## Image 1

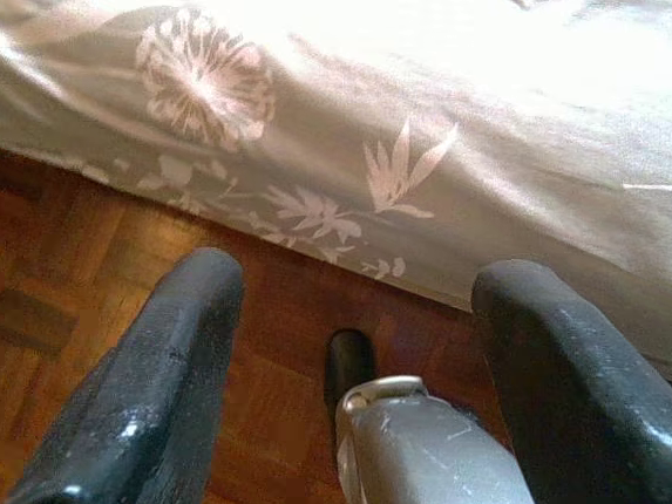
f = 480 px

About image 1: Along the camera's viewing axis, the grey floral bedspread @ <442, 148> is 26.5 cm out.
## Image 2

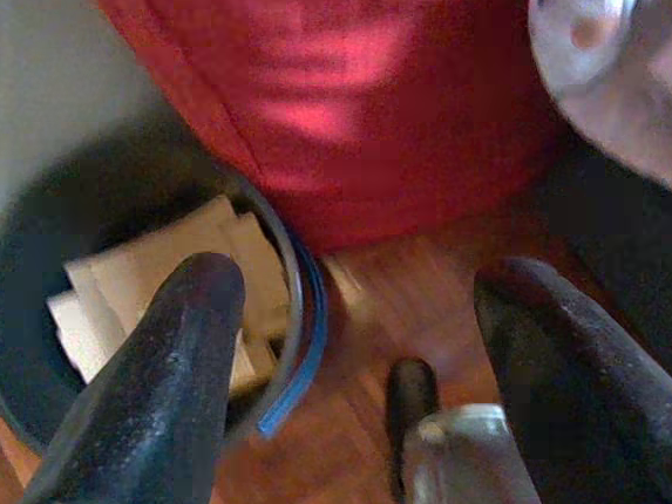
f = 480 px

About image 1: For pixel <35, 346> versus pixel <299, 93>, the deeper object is pixel <35, 346>.
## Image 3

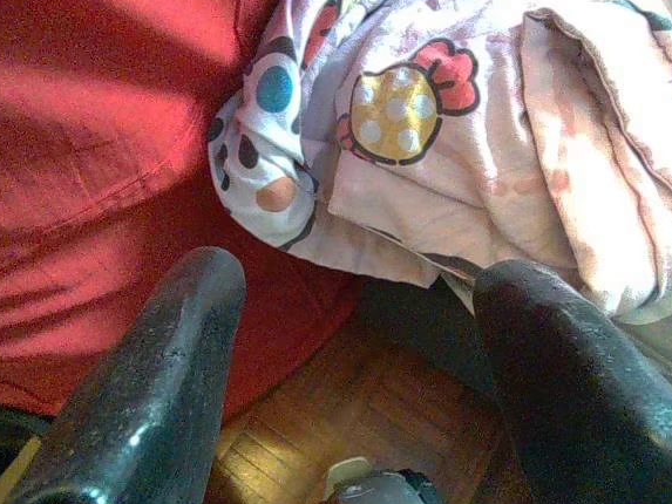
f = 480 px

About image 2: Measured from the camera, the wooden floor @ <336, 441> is 63.3 cm away.
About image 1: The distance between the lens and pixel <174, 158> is 34.4 cm.
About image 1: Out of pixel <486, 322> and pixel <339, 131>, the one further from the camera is pixel <339, 131>.
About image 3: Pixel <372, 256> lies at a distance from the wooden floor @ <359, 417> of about 35.3 cm.
